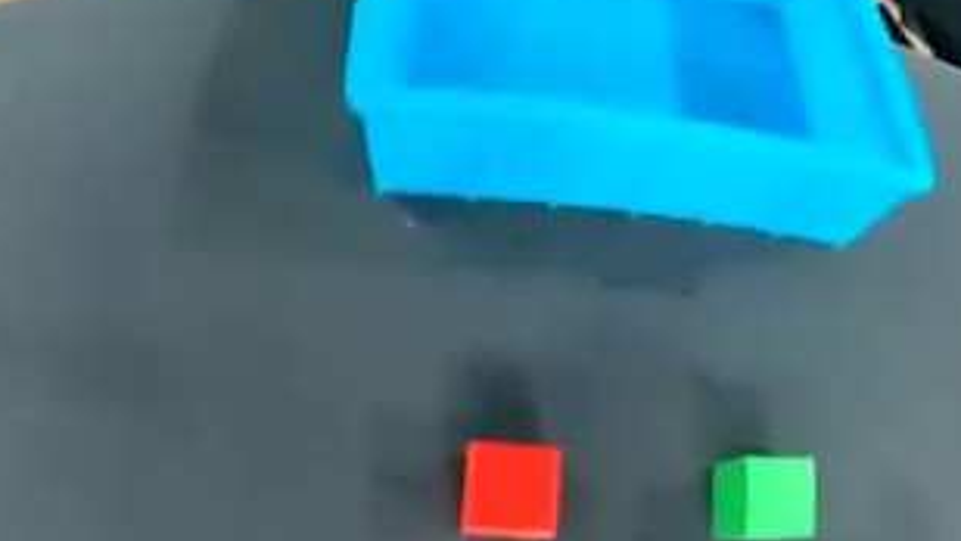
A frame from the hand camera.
What's the small red cube at pixel <508, 477>'s width?
3.1 cm.
How far is the blue plastic box at pixel <583, 32> from where the picture was taken?
28.9 cm.
